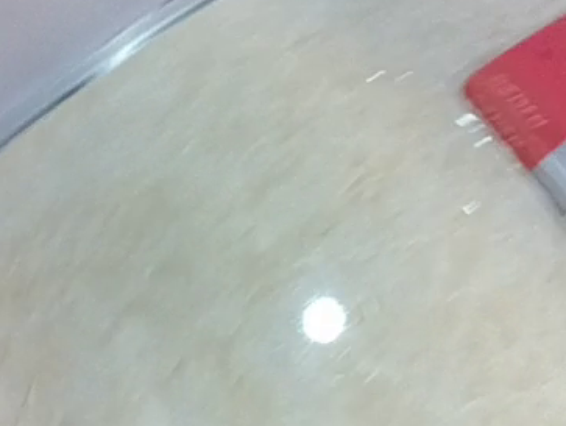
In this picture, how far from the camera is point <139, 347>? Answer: I'd say 14.0 inches.
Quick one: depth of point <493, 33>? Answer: Roughly 16.5 inches from the viewpoint.
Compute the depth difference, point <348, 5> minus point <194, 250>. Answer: Point <348, 5> sits 2.4 inches further back.
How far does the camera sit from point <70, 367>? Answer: It's about 14.0 inches away.
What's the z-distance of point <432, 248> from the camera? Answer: Point <432, 248> sits about 14.3 inches away.
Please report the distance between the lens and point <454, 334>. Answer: Close to 13.5 inches.
